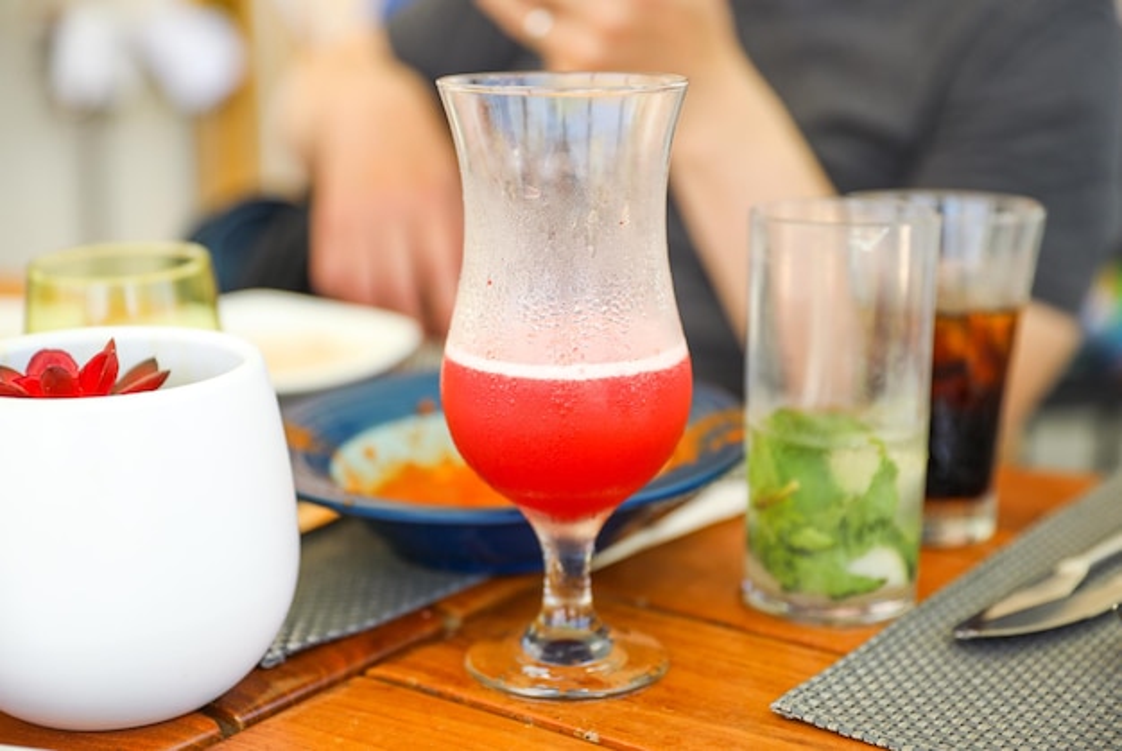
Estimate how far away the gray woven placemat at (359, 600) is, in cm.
90.2
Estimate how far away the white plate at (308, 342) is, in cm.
123.3
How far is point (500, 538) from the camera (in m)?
0.922
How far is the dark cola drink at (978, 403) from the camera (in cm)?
97.4
